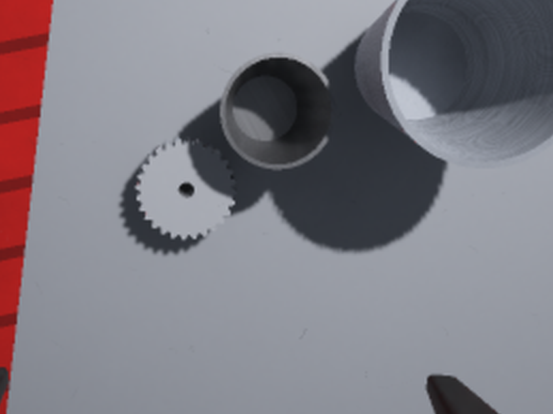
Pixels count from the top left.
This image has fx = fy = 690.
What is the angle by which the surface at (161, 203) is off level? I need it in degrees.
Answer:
0 deg
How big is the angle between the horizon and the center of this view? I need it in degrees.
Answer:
77 deg
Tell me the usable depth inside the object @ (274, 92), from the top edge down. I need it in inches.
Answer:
2 in
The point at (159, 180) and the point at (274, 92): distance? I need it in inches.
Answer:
3 in
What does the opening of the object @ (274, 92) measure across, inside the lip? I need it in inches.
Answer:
2 in
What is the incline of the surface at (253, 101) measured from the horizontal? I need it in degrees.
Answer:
0 deg
